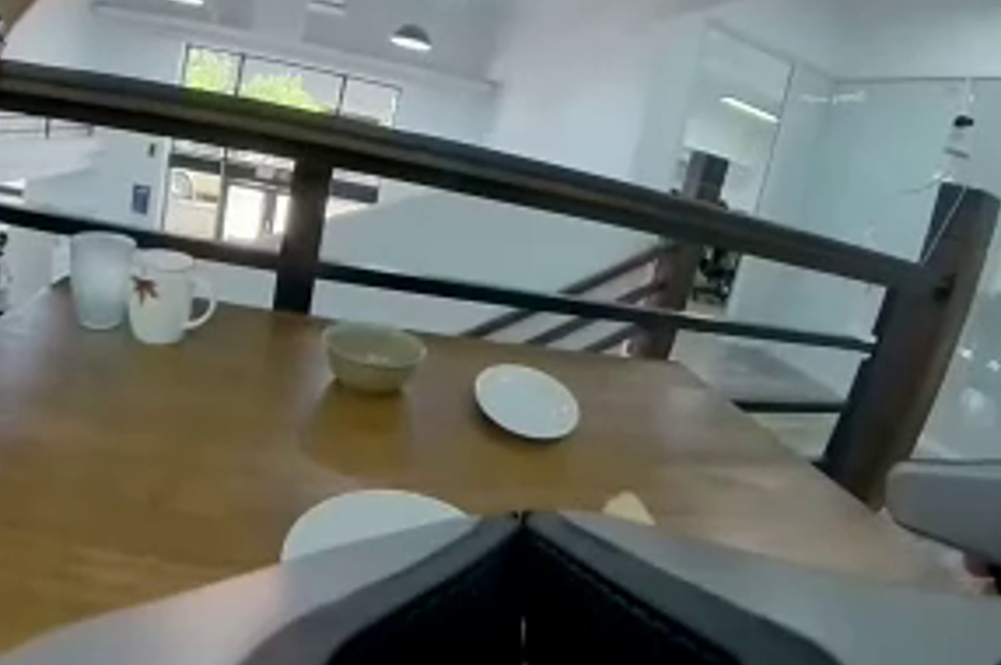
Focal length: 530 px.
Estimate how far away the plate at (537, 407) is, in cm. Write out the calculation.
True span: about 12.9 cm
Edges: (477, 377), (574, 426)
Span in pixels = sqrt((574 - 477)^2 + (426 - 377)^2) = 109 px
Distance = focal length * true span / span in pixels = 530 * 12.9 / 109 = 62.7 cm
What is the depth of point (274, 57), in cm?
470.6
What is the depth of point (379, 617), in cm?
6.8
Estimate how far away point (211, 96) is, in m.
0.672
